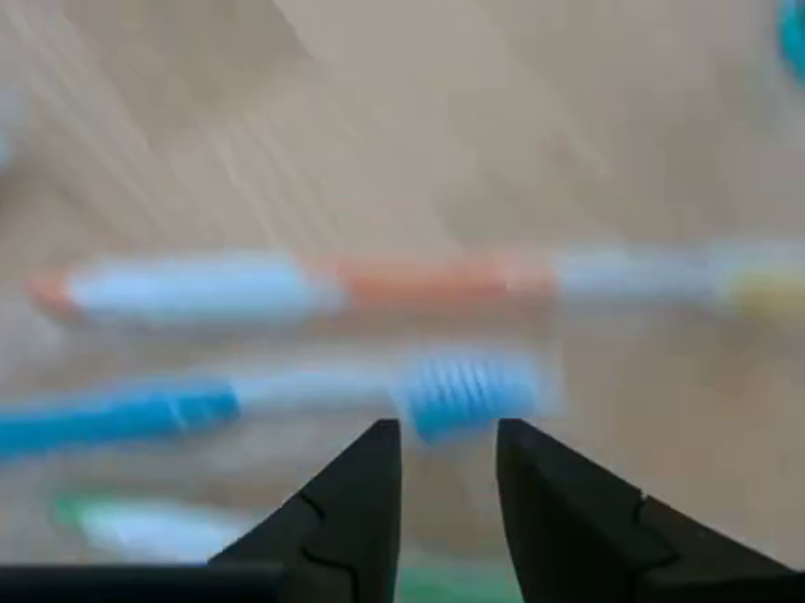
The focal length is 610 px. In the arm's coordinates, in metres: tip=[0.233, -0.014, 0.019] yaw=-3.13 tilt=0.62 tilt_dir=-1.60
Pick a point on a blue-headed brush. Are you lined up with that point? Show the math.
Blue-headed brush: at (462, 392)
Where the gripper would land if it went straight down: (431, 455)
Gap right in the picture ≈ 0.007 m
Gap up in the picture ≈ 0.014 m
Picture right, in the arm's axes = (cos(yaw), sin(yaw)) = (cos(-3.13), sin(-3.13)) = (-1.000, -0.012)
Picture up, in the arm's axes = (-sin(yaw), cos(yaw)) = (0.012, -1.000)
Move = gap right · picture right + gap up · picture up = 0.007 · (-1.000, -0.012) + 0.014 · (0.012, -1.000) = (-0.007, -0.014) m
Target = tip + move = (0.233, -0.014) + (-0.007, -0.014) = (0.226, -0.028) m
Distance to move = √((-0.007)² + (-0.014)²) = 0.016 m
Lined up (within 0.02 m)? 0.016 < 0.02, so yes
